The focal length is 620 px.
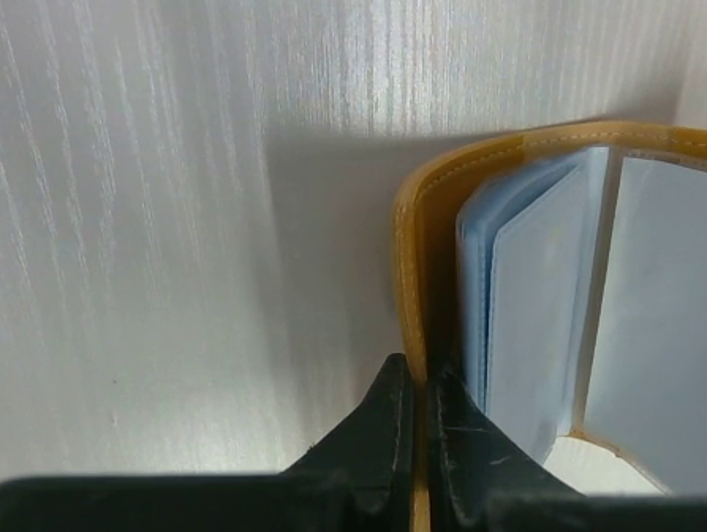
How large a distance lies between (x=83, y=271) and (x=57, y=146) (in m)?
0.025

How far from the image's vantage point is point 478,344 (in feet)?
0.414

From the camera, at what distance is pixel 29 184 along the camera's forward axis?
0.383ft

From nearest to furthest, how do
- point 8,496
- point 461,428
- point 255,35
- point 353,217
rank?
point 8,496, point 461,428, point 255,35, point 353,217

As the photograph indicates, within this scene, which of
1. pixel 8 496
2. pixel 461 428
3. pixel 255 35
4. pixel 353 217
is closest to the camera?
pixel 8 496

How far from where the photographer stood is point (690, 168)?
5.45 inches

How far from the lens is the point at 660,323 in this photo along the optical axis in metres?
0.152

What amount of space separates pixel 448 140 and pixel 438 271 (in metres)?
0.031

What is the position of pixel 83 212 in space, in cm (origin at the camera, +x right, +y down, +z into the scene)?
(-5.0, -1.0, 12.2)

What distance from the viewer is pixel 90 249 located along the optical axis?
0.410 feet

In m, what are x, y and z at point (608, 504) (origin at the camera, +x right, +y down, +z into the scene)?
(0.014, 0.013, 0.031)

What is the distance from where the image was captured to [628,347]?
160 mm

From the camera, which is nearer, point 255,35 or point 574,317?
point 255,35

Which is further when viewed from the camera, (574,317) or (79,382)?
(574,317)

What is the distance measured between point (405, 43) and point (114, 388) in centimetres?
9.6

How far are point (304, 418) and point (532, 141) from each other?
0.295 feet

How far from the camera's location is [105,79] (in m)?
0.114

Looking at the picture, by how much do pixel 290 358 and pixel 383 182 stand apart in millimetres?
48

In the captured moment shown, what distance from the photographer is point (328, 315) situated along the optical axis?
150 mm

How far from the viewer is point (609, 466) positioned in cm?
20.9

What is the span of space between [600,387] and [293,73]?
119 millimetres

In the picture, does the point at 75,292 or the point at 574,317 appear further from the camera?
the point at 574,317

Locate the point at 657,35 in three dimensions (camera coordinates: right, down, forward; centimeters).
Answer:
(7.5, -5.7, 14.8)
